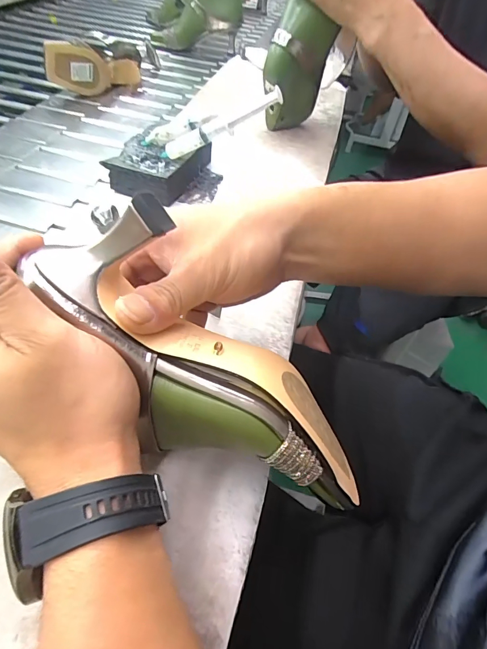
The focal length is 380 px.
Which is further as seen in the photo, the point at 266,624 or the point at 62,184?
the point at 62,184

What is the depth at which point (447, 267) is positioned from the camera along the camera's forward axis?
289 mm

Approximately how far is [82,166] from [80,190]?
72mm

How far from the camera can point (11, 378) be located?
14.7 centimetres

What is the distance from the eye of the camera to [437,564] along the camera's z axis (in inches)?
12.07

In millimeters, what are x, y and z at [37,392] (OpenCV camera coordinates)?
(-84, 28, 151)

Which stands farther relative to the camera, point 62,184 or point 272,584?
point 62,184

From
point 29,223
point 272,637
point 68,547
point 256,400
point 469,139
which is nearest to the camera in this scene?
point 68,547

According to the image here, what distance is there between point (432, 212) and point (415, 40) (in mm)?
367

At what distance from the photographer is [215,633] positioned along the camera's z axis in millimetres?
186

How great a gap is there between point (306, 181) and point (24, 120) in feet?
1.69

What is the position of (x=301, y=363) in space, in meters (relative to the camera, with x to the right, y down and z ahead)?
(0.076, 0.055, 0.510)

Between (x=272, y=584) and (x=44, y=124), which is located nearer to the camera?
(x=272, y=584)

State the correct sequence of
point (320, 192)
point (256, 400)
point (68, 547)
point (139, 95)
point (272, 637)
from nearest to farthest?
point (68, 547) → point (256, 400) → point (320, 192) → point (272, 637) → point (139, 95)

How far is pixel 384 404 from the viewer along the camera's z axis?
45.4 cm

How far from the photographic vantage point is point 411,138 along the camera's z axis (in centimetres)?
79.1

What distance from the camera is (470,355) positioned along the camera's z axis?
144.2cm

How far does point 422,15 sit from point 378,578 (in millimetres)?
620

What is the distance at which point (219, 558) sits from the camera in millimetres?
211

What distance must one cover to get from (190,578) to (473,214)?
299 millimetres

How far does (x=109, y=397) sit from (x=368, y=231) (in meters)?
0.19

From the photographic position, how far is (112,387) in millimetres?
168

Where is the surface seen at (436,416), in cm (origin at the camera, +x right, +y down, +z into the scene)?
(21.6, 10.6, 43.0)
